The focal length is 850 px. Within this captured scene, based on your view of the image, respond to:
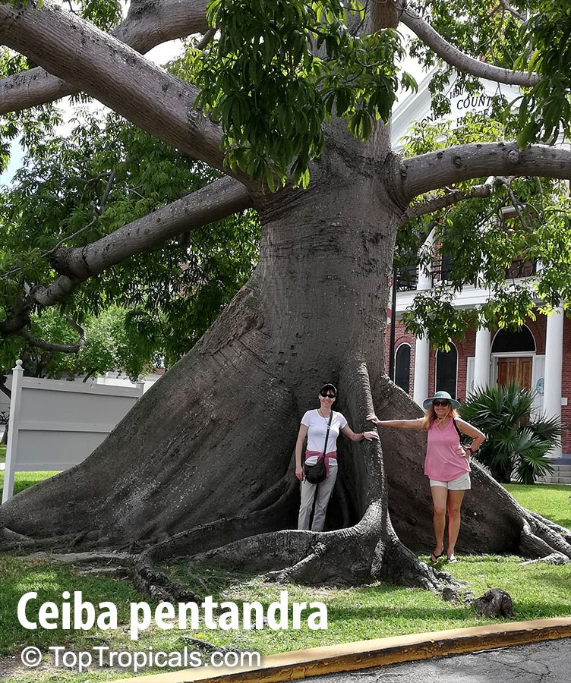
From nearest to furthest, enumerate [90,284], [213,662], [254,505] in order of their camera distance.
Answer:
[213,662] < [254,505] < [90,284]

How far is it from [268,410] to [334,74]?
3652 mm

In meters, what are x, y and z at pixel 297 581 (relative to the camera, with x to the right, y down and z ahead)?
(0.09, 1.85, 6.56)

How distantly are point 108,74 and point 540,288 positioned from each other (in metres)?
8.85

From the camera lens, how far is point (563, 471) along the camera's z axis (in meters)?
23.2

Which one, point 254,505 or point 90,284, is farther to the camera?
point 90,284

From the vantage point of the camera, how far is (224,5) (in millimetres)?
5023

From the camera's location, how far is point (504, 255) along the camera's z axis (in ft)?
47.8

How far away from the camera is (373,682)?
4535mm

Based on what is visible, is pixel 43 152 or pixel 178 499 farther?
pixel 43 152

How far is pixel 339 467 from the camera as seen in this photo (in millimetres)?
8430

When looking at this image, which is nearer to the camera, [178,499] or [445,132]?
[178,499]

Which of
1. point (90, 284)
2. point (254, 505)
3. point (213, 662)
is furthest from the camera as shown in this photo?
point (90, 284)

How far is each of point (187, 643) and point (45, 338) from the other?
1165 inches

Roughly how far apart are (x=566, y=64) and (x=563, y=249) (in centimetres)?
886

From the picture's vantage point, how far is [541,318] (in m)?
27.1

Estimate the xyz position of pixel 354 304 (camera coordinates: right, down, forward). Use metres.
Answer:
(0.71, -0.38, 8.70)

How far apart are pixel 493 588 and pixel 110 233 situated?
704 centimetres

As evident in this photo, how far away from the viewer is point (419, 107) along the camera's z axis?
28.2m

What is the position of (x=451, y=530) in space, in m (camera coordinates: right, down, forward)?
(1.60, 1.81, 8.20)

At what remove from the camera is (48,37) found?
6.75 metres

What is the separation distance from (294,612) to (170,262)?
8.99 meters

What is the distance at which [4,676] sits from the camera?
4.28 m
